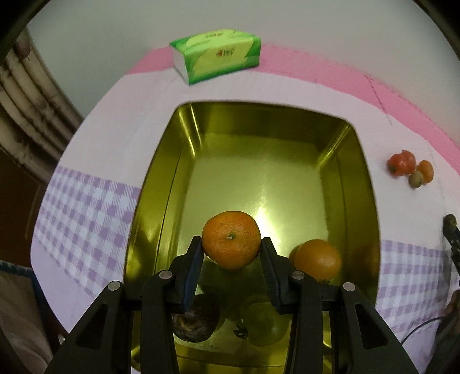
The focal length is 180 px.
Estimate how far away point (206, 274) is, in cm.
13.5
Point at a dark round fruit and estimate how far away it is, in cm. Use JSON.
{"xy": [194, 326], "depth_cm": 9.7}
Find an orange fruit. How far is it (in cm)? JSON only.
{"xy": [230, 235], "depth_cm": 10.9}
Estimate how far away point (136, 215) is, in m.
0.107
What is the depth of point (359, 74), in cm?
26.0
